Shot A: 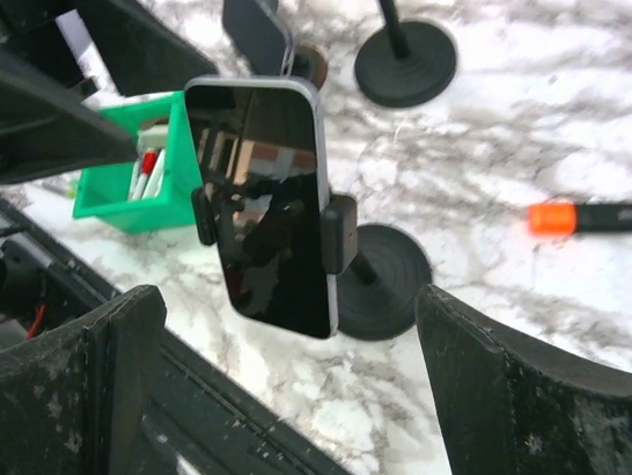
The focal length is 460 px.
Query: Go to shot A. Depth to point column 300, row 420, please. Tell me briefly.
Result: 41 centimetres, roughly.
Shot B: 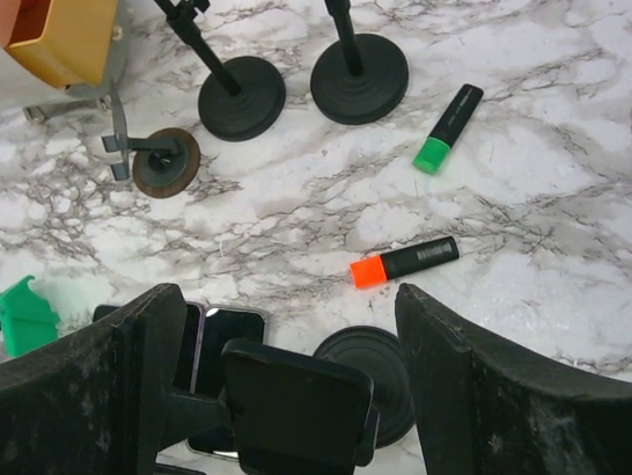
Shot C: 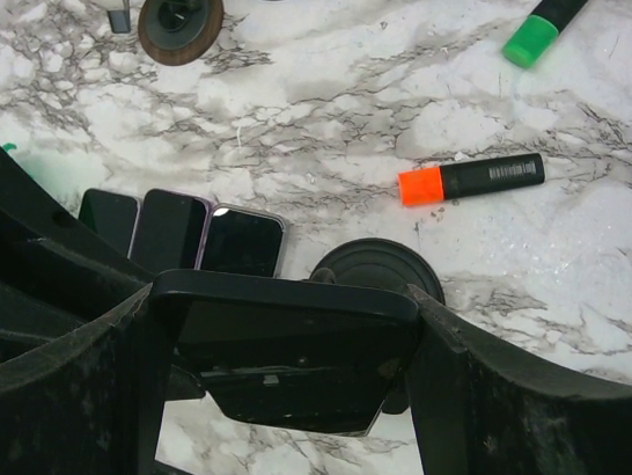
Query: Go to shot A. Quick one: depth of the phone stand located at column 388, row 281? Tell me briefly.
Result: It's 42 centimetres away.
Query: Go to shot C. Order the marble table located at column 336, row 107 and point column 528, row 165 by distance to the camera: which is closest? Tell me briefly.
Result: The closer one is point column 528, row 165.
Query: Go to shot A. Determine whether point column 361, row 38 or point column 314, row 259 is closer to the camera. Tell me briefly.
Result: The closer one is point column 314, row 259.
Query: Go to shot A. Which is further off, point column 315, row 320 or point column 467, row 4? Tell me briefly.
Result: Point column 467, row 4, by depth.
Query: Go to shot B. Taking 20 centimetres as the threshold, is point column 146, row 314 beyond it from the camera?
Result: No.
